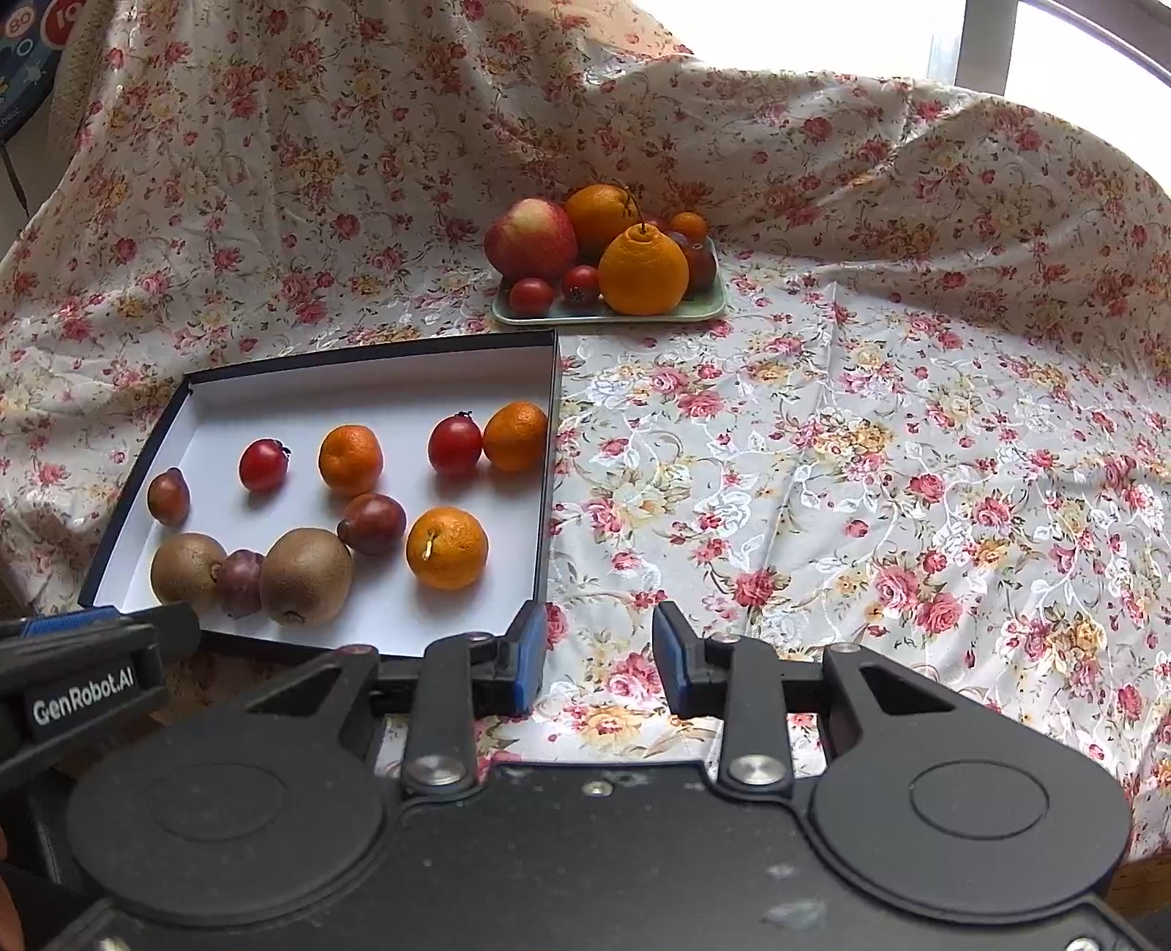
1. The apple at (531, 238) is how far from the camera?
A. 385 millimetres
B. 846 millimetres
A. 385 millimetres
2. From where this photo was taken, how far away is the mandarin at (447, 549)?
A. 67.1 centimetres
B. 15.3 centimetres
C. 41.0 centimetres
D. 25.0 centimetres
D. 25.0 centimetres
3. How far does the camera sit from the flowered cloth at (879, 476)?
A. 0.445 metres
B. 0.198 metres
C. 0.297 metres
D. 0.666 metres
C. 0.297 metres
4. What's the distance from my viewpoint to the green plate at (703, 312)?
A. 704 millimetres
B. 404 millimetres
B. 404 millimetres
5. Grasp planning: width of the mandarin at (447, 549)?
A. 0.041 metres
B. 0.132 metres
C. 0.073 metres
A. 0.041 metres
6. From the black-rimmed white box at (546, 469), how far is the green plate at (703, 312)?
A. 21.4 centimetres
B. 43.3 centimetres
A. 21.4 centimetres
